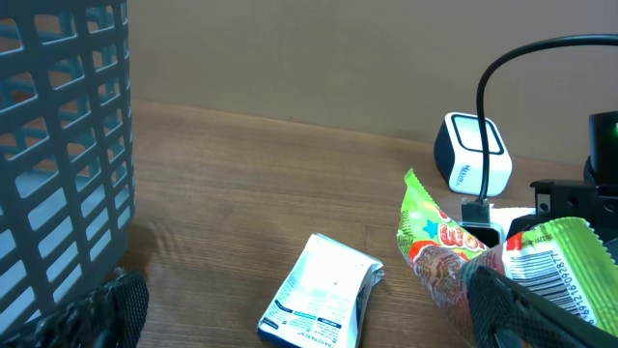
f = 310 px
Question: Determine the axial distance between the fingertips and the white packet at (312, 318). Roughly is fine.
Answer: 10 cm.

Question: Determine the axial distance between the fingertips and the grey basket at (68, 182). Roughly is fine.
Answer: 10 cm.

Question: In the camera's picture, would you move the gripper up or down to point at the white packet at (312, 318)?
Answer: Down.

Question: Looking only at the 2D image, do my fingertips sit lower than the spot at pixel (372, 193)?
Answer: Yes.

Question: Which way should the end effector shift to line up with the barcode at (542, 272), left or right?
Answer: Right.

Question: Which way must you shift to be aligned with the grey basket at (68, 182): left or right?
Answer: Left.

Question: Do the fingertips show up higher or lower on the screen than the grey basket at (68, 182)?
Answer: Lower.

